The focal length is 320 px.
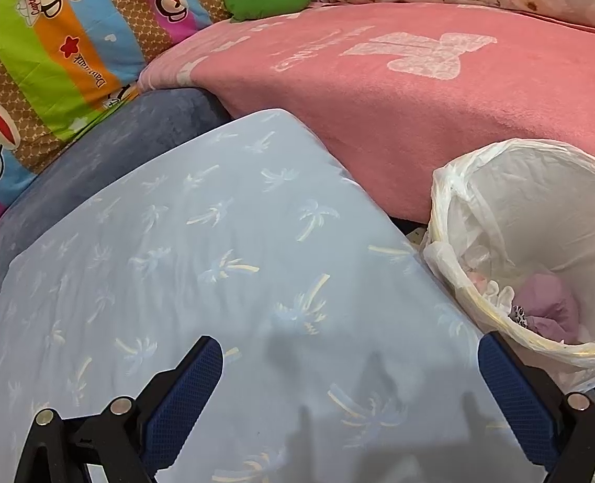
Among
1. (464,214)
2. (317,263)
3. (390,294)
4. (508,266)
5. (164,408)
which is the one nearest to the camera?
(164,408)

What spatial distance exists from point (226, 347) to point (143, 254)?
0.555 feet

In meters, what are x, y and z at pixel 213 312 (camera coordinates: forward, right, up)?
(0.258, -0.071, -0.058)

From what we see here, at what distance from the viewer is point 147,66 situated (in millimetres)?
909

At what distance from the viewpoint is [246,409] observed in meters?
0.196

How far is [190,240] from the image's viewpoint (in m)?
0.326

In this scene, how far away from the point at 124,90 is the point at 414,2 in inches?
39.77

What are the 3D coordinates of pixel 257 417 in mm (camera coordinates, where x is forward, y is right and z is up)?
(191, -31, -116)

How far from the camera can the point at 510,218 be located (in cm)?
34.0

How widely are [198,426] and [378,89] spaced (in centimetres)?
42.9

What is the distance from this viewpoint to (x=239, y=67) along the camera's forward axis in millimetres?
593

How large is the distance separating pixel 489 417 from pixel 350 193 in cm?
23.4

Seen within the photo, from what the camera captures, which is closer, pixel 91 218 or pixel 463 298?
pixel 463 298

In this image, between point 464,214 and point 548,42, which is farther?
point 548,42

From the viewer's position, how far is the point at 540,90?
30.0 centimetres

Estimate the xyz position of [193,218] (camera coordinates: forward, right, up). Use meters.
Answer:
(0.350, -0.118, 0.026)

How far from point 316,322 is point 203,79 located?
68.9cm

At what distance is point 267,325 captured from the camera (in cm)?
23.6

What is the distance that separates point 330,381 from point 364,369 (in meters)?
0.024

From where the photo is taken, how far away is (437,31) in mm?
505

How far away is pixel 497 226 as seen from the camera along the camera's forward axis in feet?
1.115

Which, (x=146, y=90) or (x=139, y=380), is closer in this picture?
(x=139, y=380)

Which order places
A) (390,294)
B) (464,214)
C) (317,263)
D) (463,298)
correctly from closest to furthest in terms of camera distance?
(463,298), (390,294), (317,263), (464,214)
